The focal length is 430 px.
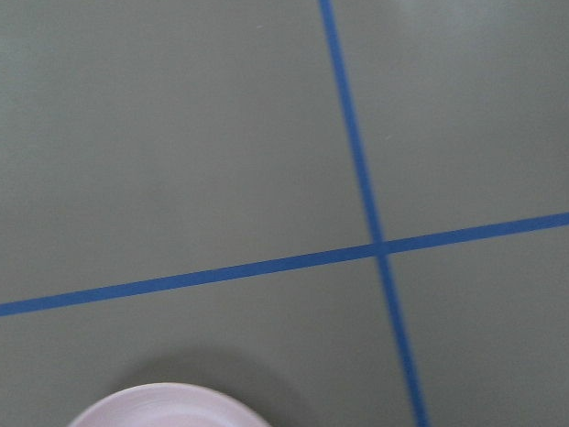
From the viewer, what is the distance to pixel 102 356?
0.340 meters

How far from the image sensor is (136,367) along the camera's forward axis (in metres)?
0.337

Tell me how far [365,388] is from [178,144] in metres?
0.247

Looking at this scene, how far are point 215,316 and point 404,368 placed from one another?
0.152 meters

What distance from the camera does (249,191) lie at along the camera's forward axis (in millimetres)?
349

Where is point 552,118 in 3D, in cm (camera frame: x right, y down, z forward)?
(21.7, -7.7, 34.4)

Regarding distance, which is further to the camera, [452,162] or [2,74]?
[2,74]

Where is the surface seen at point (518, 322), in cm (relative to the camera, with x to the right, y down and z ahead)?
(18.1, 8.5, 32.8)

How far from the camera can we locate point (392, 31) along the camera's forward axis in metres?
0.360

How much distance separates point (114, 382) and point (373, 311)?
213 millimetres

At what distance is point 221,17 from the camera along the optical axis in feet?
1.210

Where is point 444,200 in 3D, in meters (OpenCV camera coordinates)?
(0.129, -0.011, 0.341)

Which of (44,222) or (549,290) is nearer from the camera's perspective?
(549,290)

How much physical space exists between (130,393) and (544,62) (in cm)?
41.9

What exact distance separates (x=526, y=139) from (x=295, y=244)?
0.205 meters

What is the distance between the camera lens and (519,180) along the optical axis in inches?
13.38

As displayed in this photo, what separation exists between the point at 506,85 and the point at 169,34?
287 mm

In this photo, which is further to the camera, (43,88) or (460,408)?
(43,88)

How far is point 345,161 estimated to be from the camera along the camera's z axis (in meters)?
0.348

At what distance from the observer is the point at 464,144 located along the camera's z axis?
0.345m

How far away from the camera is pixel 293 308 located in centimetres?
33.6
